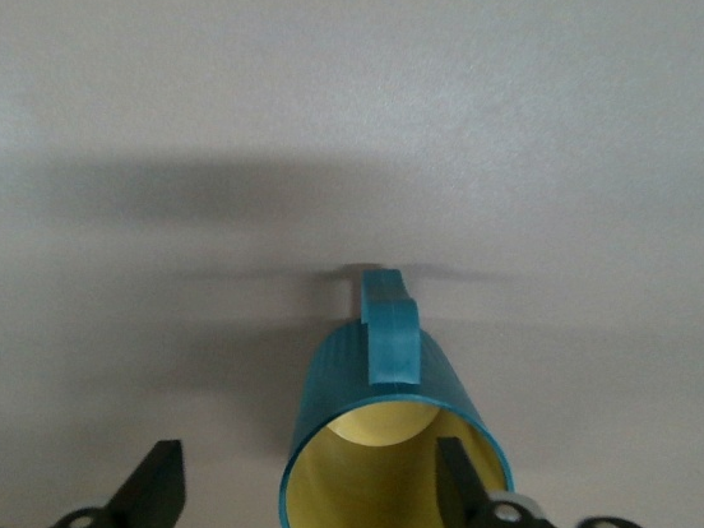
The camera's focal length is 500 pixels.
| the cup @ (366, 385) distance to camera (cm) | 17.2 |
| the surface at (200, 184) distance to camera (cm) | 23.6 |
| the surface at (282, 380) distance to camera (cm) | 25.9 |
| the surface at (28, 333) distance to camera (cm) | 25.2 |
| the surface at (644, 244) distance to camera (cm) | 24.4 |
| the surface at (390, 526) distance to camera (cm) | 21.1 |
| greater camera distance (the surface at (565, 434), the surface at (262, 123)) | surface at (565, 434) |
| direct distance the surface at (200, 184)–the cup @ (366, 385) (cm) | 12.9 |
